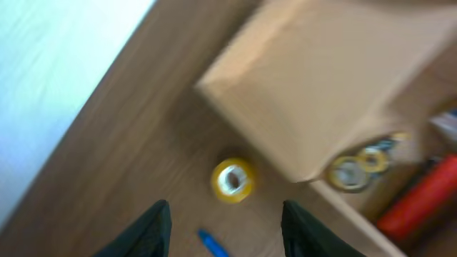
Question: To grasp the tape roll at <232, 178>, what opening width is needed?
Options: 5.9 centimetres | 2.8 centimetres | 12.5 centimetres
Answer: 5.9 centimetres

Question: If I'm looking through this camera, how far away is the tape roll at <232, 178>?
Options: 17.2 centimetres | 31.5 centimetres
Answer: 31.5 centimetres

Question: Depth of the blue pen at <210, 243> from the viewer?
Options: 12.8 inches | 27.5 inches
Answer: 12.8 inches

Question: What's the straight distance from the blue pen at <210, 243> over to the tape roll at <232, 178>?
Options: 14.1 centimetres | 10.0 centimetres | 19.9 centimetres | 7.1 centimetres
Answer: 10.0 centimetres

